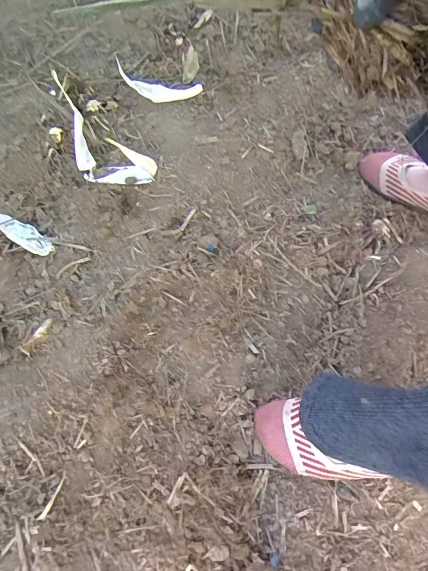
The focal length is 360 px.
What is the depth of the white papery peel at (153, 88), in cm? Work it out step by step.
Endpoints: (116, 62), (203, 91)
Actual span ≈ 18.0 cm
Span in pixels = √((203 − 116)² + (91 − 62)²) = 92 px
Distance = focal length × actual span ÷ span in pixels = 360 × 18.0 ÷ 92 = 70.4 cm
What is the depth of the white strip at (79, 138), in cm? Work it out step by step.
Endpoints: (54, 70), (84, 171)
Actual span ≈ 19.8 cm
Span in pixels = √((84 − 54)² + (171 − 70)²) = 105 px
Distance = focal length × actual span ÷ span in pixels = 360 × 19.8 ÷ 105 = 67.9 cm
